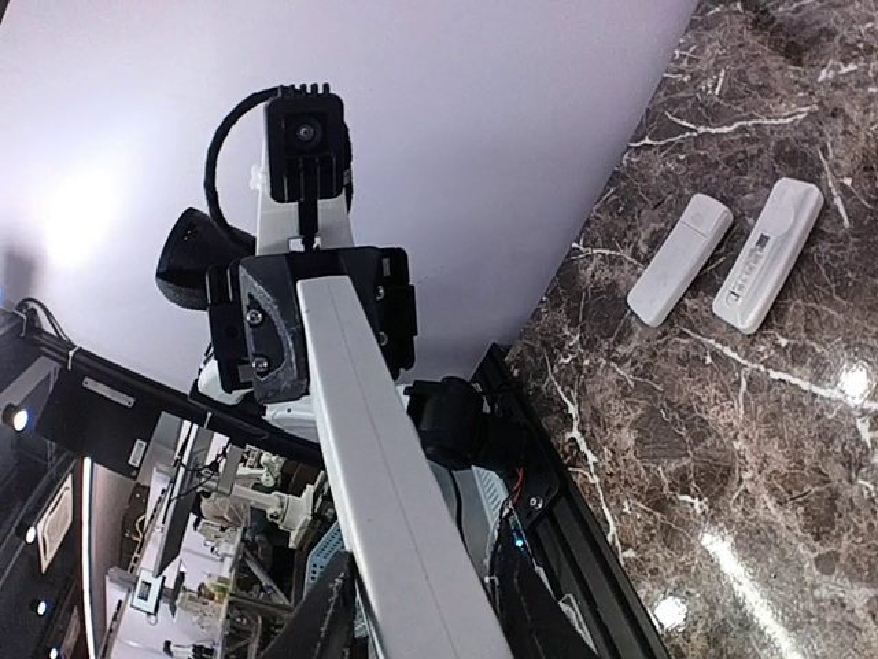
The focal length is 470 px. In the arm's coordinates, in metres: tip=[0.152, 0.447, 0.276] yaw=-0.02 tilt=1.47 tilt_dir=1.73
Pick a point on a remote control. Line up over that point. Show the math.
Remote control: at (371, 455)
Spot straight below the gripper: (821, 602)
Offset right in the picture: about 0.015 m, ignoring height (the point only appears left of the landing spot because of the viewpoint)
Offset up in the picture: about 0.013 m
Picture right, in the arm's axes = (cos(yaw), sin(yaw)) = (cos(-0.02), sin(-0.02)) = (1.000, -0.020)
Picture up, in the arm's axes = (-sin(yaw), cos(yaw)) = (0.020, 1.000)
Move = offset right * picture right + offset up * picture up = 0.015 * (1.000, -0.020) + 0.013 * (0.020, 1.000) = (0.015, 0.013) m
Goal = tip + move = (0.152, 0.447) + (0.015, 0.013) = (0.167, 0.460) m
Length of the move = sqrt(0.015^2 + 0.013^2) = 0.01985 m
Lined up already (within 0.02 m)? 0.01985 < 0.02, so yes
